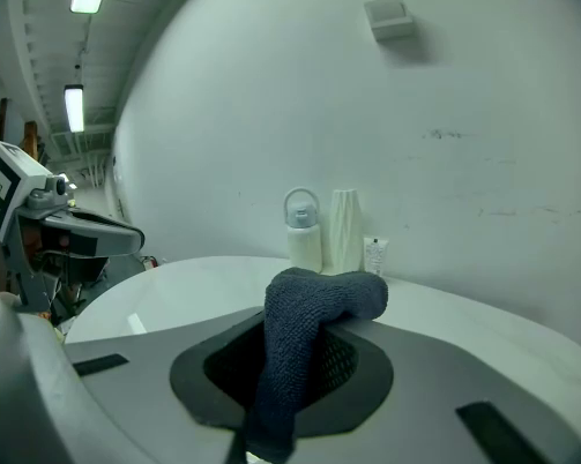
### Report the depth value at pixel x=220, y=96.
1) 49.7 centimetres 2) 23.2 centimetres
1

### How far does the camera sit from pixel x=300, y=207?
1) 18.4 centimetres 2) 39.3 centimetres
2

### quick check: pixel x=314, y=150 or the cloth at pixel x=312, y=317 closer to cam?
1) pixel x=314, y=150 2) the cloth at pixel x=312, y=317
2

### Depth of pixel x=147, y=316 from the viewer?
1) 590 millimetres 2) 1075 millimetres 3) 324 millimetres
3

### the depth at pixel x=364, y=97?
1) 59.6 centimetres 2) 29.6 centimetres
2

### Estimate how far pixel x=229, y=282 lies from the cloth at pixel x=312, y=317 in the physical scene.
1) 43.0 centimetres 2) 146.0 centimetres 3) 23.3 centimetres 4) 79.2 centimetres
1

